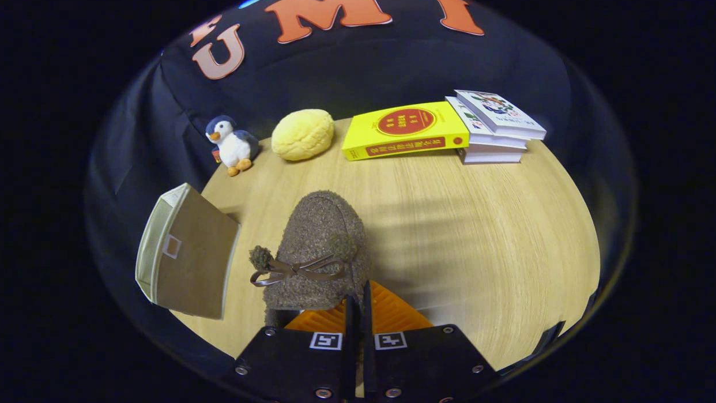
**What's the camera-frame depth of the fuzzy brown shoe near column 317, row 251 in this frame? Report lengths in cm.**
Approximately 13.6 centimeters

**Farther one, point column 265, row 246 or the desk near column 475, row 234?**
Point column 265, row 246

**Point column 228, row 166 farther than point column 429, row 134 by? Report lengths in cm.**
Approximately 18.1 centimeters

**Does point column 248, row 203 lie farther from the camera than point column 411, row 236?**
Yes

